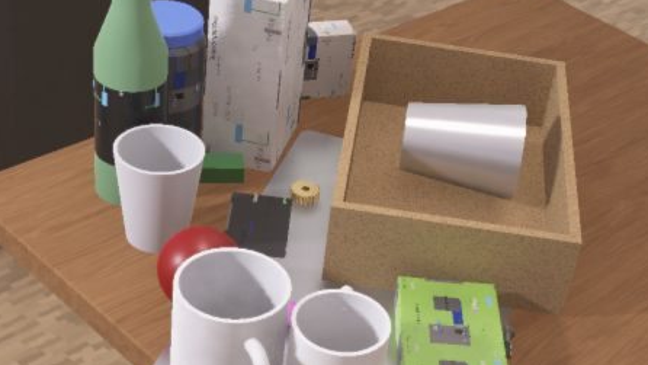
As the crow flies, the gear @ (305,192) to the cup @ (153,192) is 168 millimetres.
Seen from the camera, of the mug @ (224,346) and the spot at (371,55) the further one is the spot at (371,55).
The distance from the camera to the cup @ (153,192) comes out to 989 millimetres.
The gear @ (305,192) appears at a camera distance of 1108 millimetres.
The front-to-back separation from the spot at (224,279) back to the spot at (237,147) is 253 millimetres.
